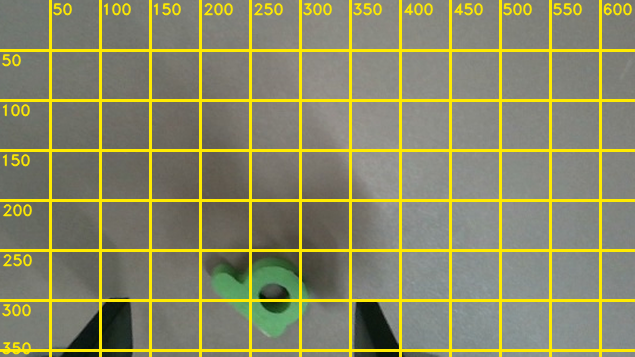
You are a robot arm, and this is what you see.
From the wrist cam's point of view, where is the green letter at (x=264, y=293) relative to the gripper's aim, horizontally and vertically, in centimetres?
Right by 0.8 centimeters, up by 1.4 centimeters.
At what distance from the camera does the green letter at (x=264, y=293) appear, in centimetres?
16.3 centimeters.
